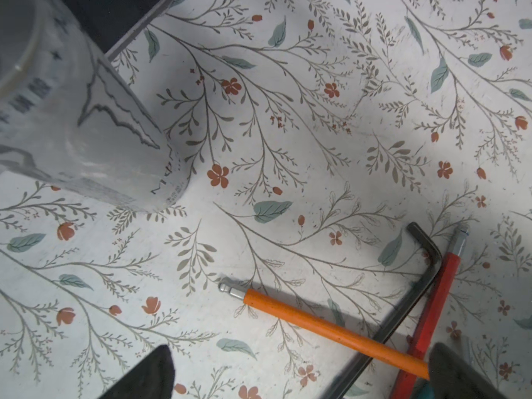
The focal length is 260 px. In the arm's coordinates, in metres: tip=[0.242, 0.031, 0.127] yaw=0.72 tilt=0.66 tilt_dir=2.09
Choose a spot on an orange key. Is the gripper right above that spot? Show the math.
Orange key: at (330, 328)
Where the gripper would land: (276, 311)
Gap right in the image: about 0.041 m
Gap up in the image: about -0.012 m
Image right, in the arm's axes = (cos(yaw), sin(yaw)) = (cos(0.72), sin(0.72)) = (0.752, 0.659)
Image up, in the arm's axes = (-sin(yaw), cos(yaw)) = (-0.659, 0.752)
Move = gap right * image right + gap up * image up = 0.041 * (0.752, 0.659) + (-0.012) * (-0.659, 0.752) = (0.039, 0.018) m
New position = tip + move = (0.242, 0.031) + (0.039, 0.018) = (0.281, 0.049) m
Distance to move = sqrt(0.039^2 + 0.018^2) = 0.043 m
Lined up (within 0.02 m)? 0.043 >= 0.02, so no
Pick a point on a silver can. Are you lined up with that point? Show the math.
Silver can: at (29, 100)
Where the gripper would land: (276, 311)
Gap right in the image: about -0.078 m
Gap up in the image: about 0.075 m
Image right, in the arm's axes = (cos(yaw), sin(yaw)) = (cos(0.72), sin(0.72)) = (0.752, 0.659)
Image up, in the arm's axes = (-sin(yaw), cos(yaw)) = (-0.659, 0.752)
Move = gap right * image right + gap up * image up = -0.078 * (0.752, 0.659) + 0.075 * (-0.659, 0.752) = (-0.108, 0.005) m
New position = tip + move = (0.242, 0.031) + (-0.108, 0.005) = (0.134, 0.036) m
Distance to move = sqrt((-0.108)^2 + 0.005^2) = 0.108 m
Lined up (within 0.02 m)? 0.108 >= 0.02, so no
